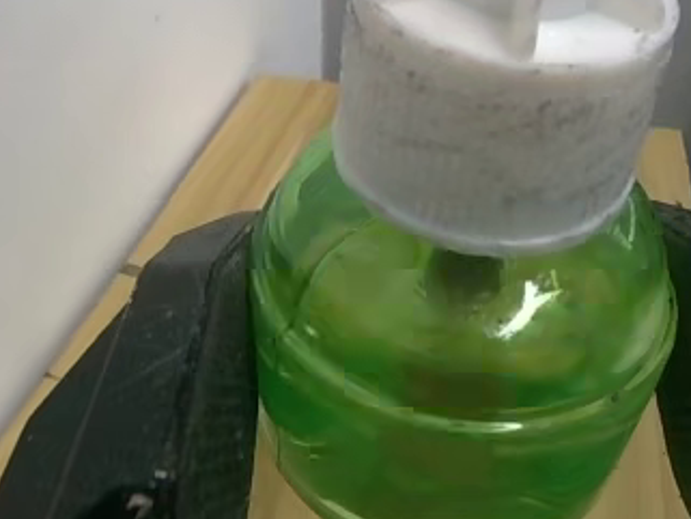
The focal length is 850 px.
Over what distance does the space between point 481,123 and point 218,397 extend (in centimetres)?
3.0

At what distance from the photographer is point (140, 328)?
0.070 metres

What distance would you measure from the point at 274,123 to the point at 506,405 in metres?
0.471

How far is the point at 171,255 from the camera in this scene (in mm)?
80

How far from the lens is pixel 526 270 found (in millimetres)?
68

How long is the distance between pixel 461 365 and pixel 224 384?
0.78 inches

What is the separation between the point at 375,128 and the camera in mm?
64

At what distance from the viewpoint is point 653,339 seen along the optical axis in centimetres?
7.4

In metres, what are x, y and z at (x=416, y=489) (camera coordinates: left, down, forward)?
(-0.006, 0.020, 0.077)

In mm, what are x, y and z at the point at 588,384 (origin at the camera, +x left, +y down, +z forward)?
(-20, 10, 70)

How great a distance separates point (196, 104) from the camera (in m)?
0.522

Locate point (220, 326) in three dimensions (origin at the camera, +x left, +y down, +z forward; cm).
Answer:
(1.0, 0.5, 7.2)

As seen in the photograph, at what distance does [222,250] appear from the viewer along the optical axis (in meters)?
0.080

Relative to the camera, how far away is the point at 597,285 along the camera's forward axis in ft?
0.229

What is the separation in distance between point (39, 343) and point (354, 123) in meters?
0.344

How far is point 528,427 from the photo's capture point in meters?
0.070

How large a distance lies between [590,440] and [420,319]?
0.060 feet
